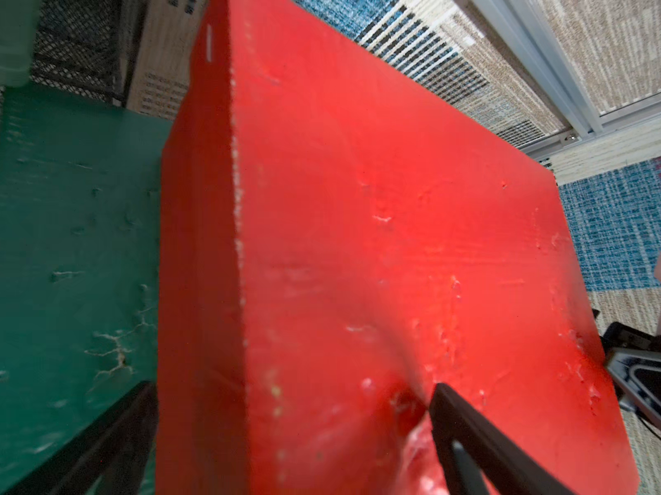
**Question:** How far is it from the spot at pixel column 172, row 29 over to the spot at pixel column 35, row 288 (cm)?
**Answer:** 26.8

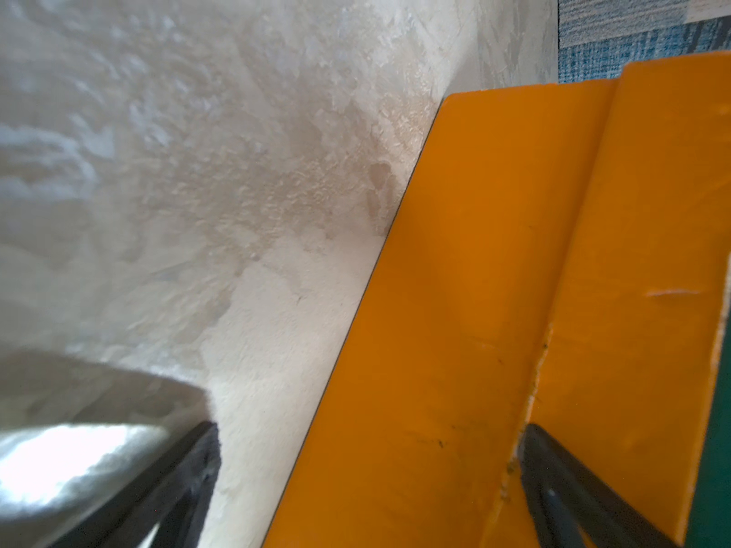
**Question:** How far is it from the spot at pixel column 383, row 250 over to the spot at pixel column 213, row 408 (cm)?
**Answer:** 9.2

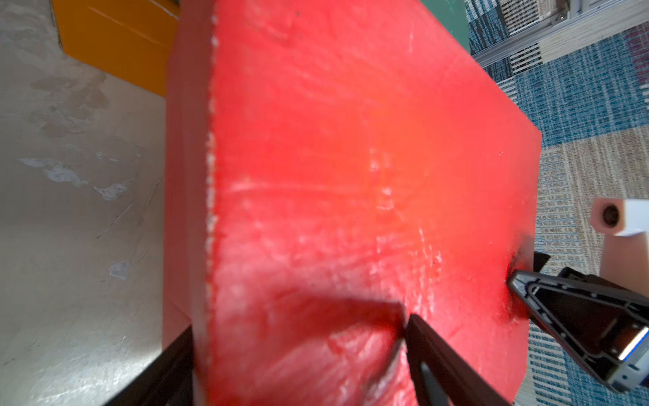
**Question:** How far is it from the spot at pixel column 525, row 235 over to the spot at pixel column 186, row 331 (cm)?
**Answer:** 27.8

